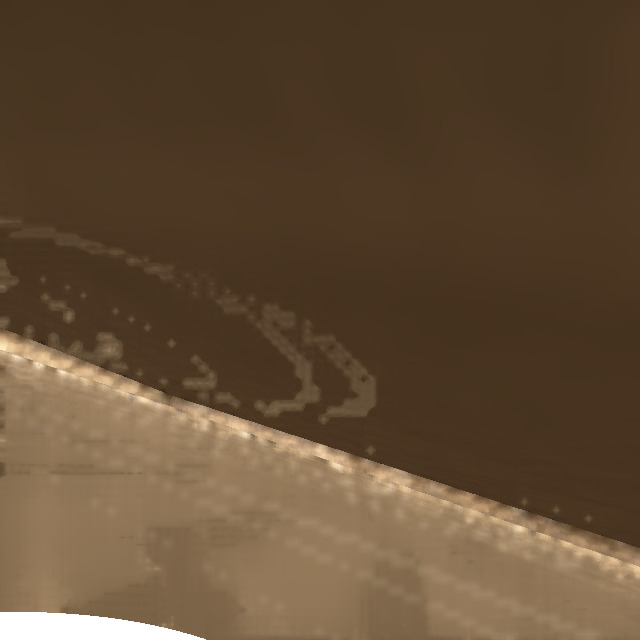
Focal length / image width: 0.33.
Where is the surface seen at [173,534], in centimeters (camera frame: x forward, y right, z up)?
(2.0, -1.2, -1.8)

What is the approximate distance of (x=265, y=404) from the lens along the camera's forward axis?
31.11 inches

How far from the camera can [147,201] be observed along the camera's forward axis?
5.27 inches

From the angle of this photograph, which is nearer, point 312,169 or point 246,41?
point 246,41

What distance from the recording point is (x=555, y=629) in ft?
0.09

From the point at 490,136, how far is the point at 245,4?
0.243ft

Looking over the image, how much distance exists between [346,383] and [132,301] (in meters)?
0.28

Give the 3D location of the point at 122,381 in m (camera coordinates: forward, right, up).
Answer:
(1.997, -1.639, -0.510)

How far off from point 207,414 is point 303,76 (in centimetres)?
274.1

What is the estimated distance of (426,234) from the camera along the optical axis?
10.2cm

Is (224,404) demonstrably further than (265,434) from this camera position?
No

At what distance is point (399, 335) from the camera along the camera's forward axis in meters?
0.18

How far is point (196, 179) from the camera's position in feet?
0.37

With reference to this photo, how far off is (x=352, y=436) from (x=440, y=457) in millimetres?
290

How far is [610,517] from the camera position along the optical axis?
0.70 meters

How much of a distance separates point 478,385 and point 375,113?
220 millimetres

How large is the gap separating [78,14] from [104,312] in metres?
0.41

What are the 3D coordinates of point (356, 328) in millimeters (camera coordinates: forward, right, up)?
(187, 28, -7)

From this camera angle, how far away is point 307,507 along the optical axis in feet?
0.15

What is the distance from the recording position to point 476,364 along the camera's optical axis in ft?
0.59

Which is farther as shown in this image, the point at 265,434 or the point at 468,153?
the point at 265,434

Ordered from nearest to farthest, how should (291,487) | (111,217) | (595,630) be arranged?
1. (595,630)
2. (291,487)
3. (111,217)

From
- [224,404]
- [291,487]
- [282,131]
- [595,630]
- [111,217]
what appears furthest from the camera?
[224,404]
